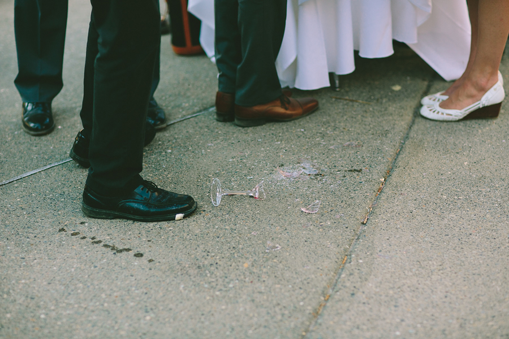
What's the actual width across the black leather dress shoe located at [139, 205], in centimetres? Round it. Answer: Around 10 cm across.
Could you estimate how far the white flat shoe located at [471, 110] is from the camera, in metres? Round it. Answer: It's about 1.95 m away.
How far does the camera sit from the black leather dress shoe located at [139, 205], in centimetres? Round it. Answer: Close to 155 cm.
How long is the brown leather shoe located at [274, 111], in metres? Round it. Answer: 0.26 m, roughly.
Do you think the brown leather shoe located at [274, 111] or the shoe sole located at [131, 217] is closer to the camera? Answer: I'd say the shoe sole.
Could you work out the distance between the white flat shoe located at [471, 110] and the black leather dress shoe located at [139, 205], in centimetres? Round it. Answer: 107 cm or so.
